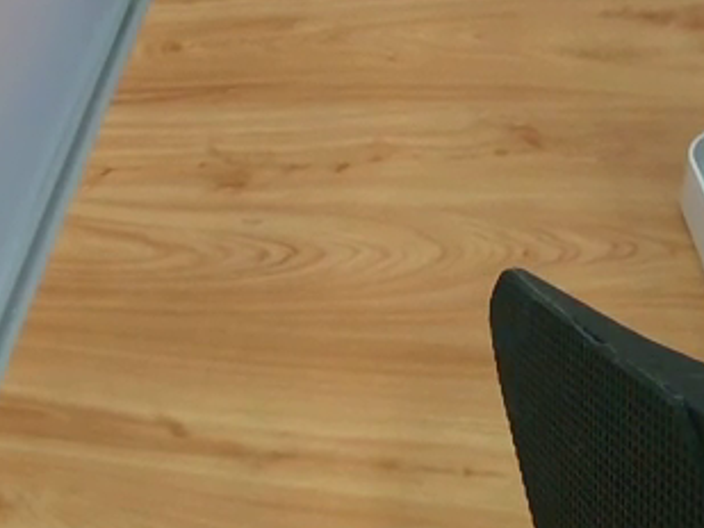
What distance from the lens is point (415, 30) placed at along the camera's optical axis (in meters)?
0.618

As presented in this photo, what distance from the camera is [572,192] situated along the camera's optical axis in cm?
52.4

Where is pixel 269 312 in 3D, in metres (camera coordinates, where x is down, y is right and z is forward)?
(0.027, -0.047, 0.503)

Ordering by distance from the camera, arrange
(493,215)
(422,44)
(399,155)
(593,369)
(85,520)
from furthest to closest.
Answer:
(422,44), (399,155), (493,215), (85,520), (593,369)

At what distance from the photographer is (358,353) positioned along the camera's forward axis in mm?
482

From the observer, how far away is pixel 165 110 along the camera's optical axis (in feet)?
1.990

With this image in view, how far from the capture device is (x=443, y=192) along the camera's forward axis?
53.6cm

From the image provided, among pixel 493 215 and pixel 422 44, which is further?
pixel 422 44

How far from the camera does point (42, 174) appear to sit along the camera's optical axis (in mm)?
623

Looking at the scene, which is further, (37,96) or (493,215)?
(37,96)

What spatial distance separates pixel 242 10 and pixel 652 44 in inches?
11.38

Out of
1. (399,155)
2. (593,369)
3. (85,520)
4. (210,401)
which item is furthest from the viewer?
(399,155)

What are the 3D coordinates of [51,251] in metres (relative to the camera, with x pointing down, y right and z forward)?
(-0.008, -0.200, 0.574)

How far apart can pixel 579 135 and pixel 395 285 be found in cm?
15.0

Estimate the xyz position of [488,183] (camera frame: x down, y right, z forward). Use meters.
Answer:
(-0.049, 0.079, 0.535)

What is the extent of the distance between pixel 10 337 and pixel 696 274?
1.320 feet

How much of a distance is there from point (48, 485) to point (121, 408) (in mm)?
54

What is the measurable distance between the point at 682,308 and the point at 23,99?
0.440 m

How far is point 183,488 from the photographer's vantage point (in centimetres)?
45.1

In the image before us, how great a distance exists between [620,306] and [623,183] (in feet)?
0.268

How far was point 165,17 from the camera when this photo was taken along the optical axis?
2.190 feet

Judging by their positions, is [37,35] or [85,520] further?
[37,35]

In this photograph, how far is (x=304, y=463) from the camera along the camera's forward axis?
45.2cm
